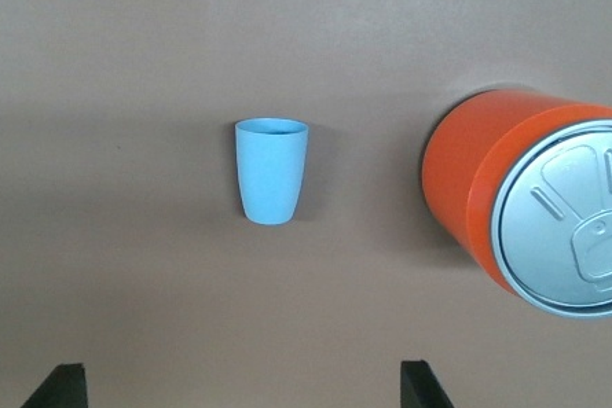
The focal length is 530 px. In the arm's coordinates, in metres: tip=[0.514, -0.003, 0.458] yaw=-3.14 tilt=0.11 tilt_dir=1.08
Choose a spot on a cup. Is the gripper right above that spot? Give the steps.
Cup: at (271, 143)
Where the gripper would land: (286, 152)
Gap right in the picture ≈ -0.015 m
Gap up in the picture ≈ 0.009 m
Picture right, in the arm's axes = (cos(yaw), sin(yaw)) = (cos(-3.14), sin(-3.14)) = (-1.000, -0.002)
Picture up, in the arm's axes = (-sin(yaw), cos(yaw)) = (0.002, -1.000)
Move = gap right × picture right + gap up × picture up = -0.015 × (-1.000, -0.002) + 0.009 × (0.002, -1.000) = (0.015, -0.009) m
New position = tip + move = (0.514, -0.003) + (0.015, -0.009) = (0.529, -0.012) m
Length of the move = √(0.015² + (-0.009)²) = 0.017 m
Lined up (within 0.02 m)? 0.017 < 0.02, so yes
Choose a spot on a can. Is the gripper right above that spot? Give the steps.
Can: at (574, 202)
Where the gripper would land: (286, 152)
Gap right in the picture ≈ 0.229 m
Gap up in the picture ≈ -0.017 m
Picture right, in the arm's axes = (cos(yaw), sin(yaw)) = (cos(-3.14), sin(-3.14)) = (-1.000, -0.002)
Picture up, in the arm's axes = (-sin(yaw), cos(yaw)) = (0.002, -1.000)
Move = gap right × picture right + gap up × picture up = 0.229 × (-1.000, -0.002) + (-0.017) × (0.002, -1.000) = (-0.229, 0.017) m
New position = tip + move = (0.514, -0.003) + (-0.229, 0.017) = (0.285, 0.014) m
Length of the move = √((-0.229)² + 0.017²) = 0.230 m
Lined up (within 0.02 m)? 0.230 ≥ 0.02, so no
